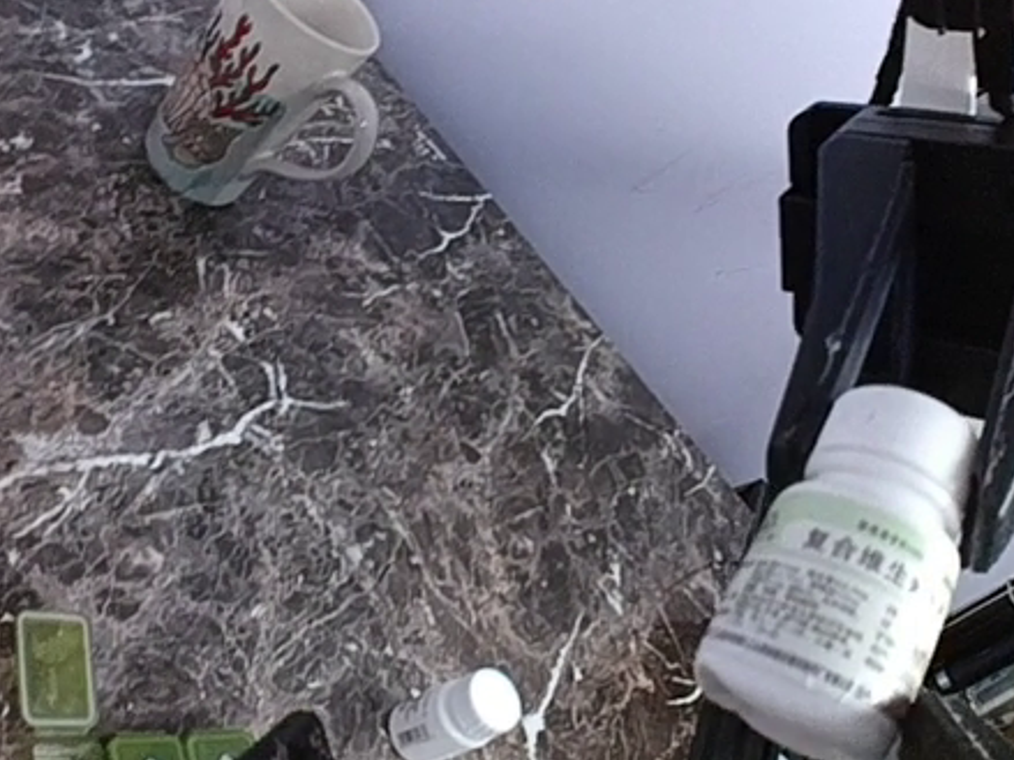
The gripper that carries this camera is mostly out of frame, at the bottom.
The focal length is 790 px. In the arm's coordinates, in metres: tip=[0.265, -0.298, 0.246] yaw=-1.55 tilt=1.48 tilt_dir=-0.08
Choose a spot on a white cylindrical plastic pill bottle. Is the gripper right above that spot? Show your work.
White cylindrical plastic pill bottle: pixel (456, 717)
Going straight down, the gripper lands: below the picture
Gap right in the picture ~ 0.096 m
Gap up in the picture ~ 0.120 m
Picture right, in the arm's axes = (cos(yaw), sin(yaw)) = (cos(-1.55), sin(-1.55)) = (0.021, -1.000)
Picture up, in the arm's axes = (-sin(yaw), cos(yaw)) = (1.000, 0.021)
Move = gap right * picture right + gap up * picture up = 0.096 * (0.021, -1.000) + 0.120 * (1.000, 0.021) = (0.122, -0.093) m
New position = tip + move = (0.265, -0.298) + (0.122, -0.093) = (0.387, -0.391) m
Length of the move = sqrt(0.122**2 + (-0.093)**2) = 0.153 m
Lined up (within 0.02 m)? 0.153 >= 0.02, so no
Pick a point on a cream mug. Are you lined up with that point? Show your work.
Cream mug: pixel (287, 40)
Going straight down, the gripper lands: below the picture
Gap right in the picture ~ -0.138 m
Gap up in the picture ~ 0.336 m
Picture right, in the arm's axes = (cos(yaw), sin(yaw)) = (cos(-1.55), sin(-1.55)) = (0.021, -1.000)
Picture up, in the arm's axes = (-sin(yaw), cos(yaw)) = (1.000, 0.021)
Move = gap right * picture right + gap up * picture up = -0.138 * (0.021, -1.000) + 0.336 * (1.000, 0.021) = (0.333, 0.145) m
New position = tip + move = (0.265, -0.298) + (0.333, 0.145) = (0.598, -0.153) m
Length of the move = sqrt(0.333**2 + 0.145**2) = 0.363 m
Lined up (within 0.02 m)? 0.363 >= 0.02, so no
